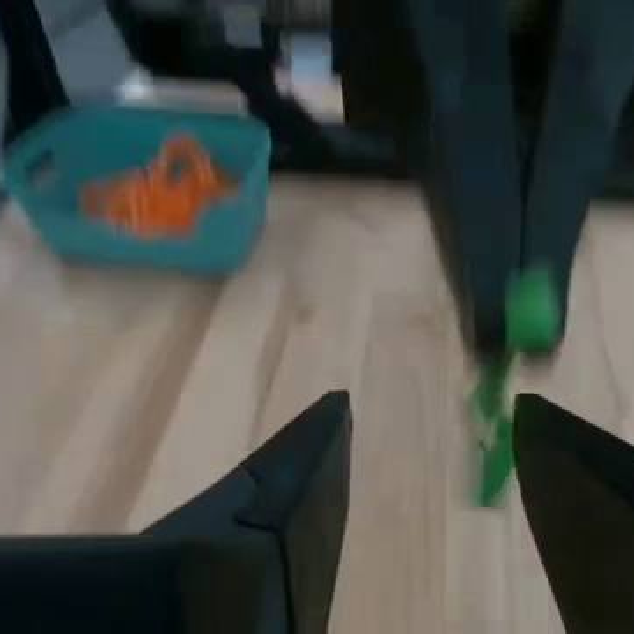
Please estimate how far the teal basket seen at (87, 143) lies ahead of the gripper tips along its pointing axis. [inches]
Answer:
12.7 inches
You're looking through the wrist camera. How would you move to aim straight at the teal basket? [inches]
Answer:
8.6 inches to the left, then 1.2 inches up
